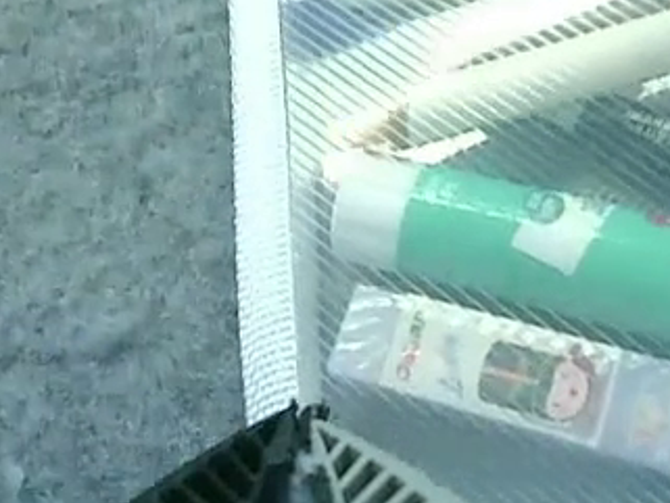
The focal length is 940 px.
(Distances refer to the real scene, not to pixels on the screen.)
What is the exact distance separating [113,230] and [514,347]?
3.42 inches

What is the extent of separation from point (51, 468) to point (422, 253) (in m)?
0.084

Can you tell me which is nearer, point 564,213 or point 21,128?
point 564,213

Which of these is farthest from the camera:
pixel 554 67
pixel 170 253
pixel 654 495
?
pixel 170 253

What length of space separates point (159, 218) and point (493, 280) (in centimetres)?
7.3

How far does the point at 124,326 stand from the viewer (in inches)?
7.17

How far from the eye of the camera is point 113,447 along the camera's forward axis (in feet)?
0.574

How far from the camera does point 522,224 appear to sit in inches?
5.75

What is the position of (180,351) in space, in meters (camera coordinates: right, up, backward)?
(-0.029, -0.019, -0.178)

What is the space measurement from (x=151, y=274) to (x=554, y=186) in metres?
0.078

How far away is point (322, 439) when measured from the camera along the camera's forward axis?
12.6 centimetres

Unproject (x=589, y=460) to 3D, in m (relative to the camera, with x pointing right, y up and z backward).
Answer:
(0.038, -0.031, -0.141)

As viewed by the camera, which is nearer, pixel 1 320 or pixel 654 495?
pixel 654 495

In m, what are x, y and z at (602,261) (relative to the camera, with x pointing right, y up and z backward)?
(0.040, -0.002, -0.142)

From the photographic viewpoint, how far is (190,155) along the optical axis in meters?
0.190

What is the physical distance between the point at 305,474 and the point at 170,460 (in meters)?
0.056

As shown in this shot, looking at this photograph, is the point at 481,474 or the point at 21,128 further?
the point at 21,128

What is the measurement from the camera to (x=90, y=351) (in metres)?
0.182

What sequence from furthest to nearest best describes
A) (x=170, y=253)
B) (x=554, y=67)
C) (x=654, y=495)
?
(x=170, y=253)
(x=554, y=67)
(x=654, y=495)

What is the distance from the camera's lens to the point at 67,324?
0.185m

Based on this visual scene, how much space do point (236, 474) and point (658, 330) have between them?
0.219 feet

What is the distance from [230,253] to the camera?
18.2 centimetres

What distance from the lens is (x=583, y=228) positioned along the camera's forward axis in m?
0.144
